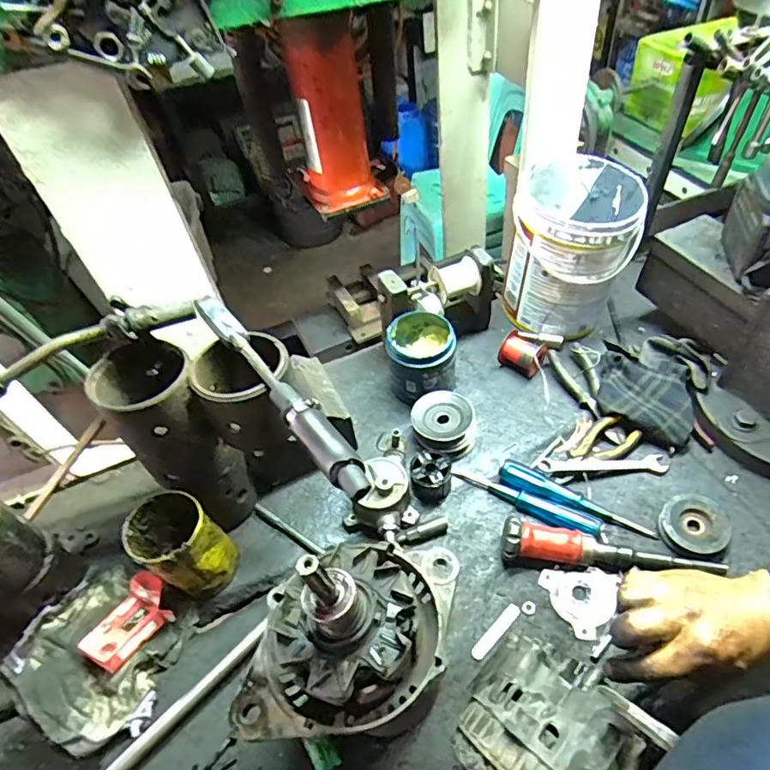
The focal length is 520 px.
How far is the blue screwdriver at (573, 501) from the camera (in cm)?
62.8
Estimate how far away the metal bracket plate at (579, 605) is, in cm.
57.9
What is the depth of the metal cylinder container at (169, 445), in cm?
56.3
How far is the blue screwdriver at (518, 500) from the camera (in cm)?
63.3
